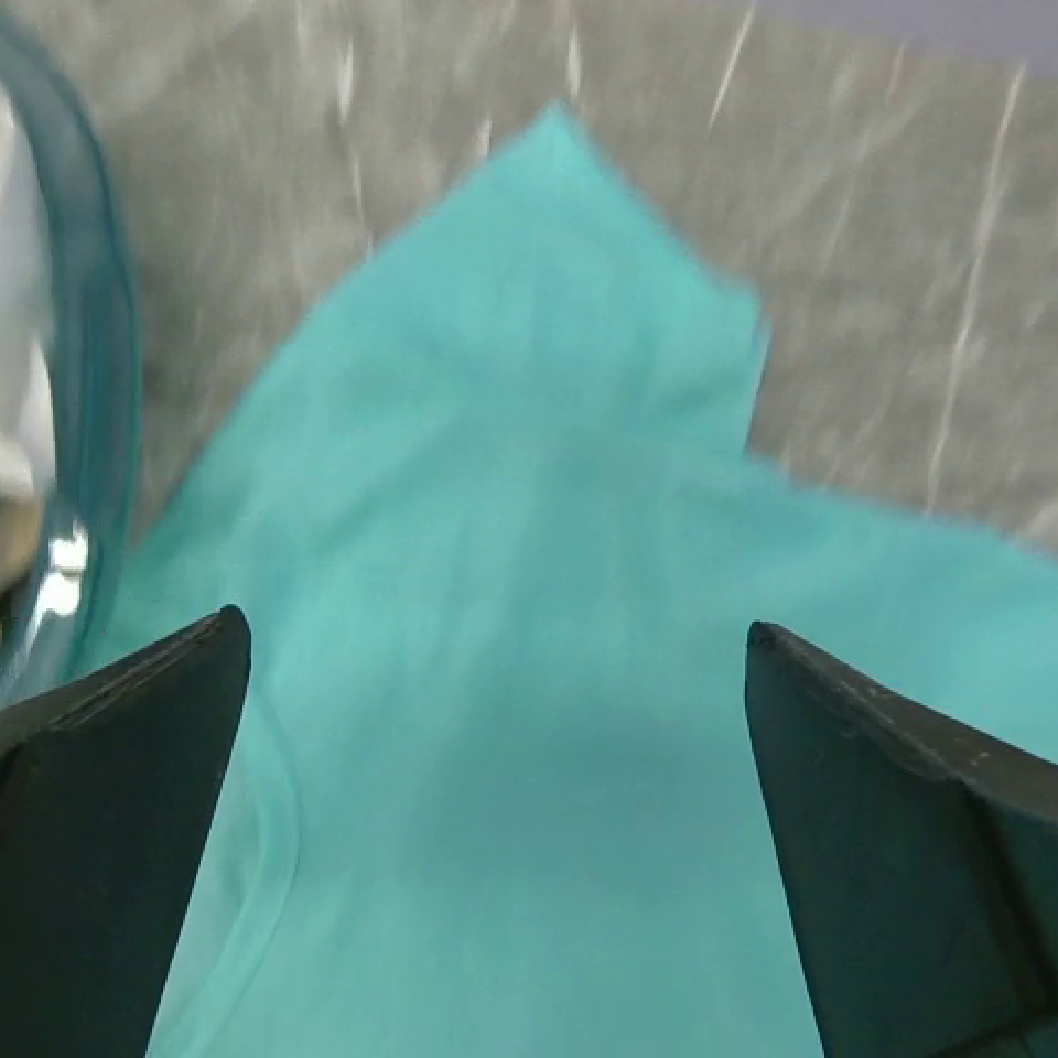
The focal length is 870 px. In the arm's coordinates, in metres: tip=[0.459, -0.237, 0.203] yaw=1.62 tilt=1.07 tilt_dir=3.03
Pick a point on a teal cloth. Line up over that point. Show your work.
Teal cloth: pixel (483, 516)
Where the gripper would land: (381, 659)
Error right in the image ≈ 0.038 m
Error up in the image ≈ 0.057 m
Image right, in the arm's axes = (cos(yaw), sin(yaw)) = (cos(1.62), sin(1.62)) = (-0.049, 0.999)
Image up, in the arm's axes = (-sin(yaw), cos(yaw)) = (-0.999, -0.049)
Move = error right × image right + error up × image up = 0.038 × (-0.049, 0.999) + 0.057 × (-0.999, -0.049) = (-0.059, 0.035) m
Goal = tip + move = (0.459, -0.237) + (-0.059, 0.035) = (0.400, -0.202) m
Length of the move = √((-0.059)² + 0.035²) = 0.069 m
Lined up to begin with (within 0.02 m)? 0.069 ≥ 0.02, so no
